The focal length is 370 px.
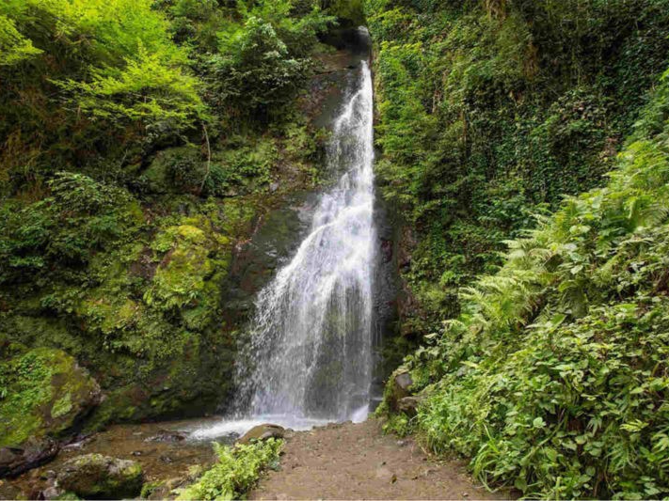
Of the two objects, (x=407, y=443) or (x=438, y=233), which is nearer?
(x=407, y=443)

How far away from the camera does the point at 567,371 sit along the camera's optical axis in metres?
2.58

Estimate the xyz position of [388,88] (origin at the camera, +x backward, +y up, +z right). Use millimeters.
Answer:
(-11161, 4931, 1635)

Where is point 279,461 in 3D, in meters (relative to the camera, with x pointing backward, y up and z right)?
(-4.58, -2.63, -0.68)

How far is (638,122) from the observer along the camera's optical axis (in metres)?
5.73

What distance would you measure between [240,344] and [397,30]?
11544 mm

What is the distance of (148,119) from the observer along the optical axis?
38.1ft

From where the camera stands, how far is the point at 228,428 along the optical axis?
310 inches

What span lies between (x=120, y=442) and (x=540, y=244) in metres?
8.35

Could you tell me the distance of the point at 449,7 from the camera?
35.8 ft

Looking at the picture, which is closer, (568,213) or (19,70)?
(568,213)

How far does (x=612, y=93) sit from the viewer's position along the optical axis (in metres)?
6.59

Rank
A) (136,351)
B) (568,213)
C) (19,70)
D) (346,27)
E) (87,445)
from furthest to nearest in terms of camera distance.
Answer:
(346,27) → (19,70) → (136,351) → (87,445) → (568,213)

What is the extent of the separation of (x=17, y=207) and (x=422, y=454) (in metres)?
11.2

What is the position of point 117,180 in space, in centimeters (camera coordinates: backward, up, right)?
(-1081, 204, -638)

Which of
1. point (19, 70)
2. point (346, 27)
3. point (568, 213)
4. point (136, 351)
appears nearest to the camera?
point (568, 213)

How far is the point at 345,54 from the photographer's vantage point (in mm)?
18402

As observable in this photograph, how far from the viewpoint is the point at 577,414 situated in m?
2.51

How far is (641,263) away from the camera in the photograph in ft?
10.1

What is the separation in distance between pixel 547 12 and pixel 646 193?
228 inches

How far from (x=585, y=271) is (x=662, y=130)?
12.3ft

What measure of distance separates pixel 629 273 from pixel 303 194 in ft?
32.5

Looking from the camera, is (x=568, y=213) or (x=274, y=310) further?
(x=274, y=310)
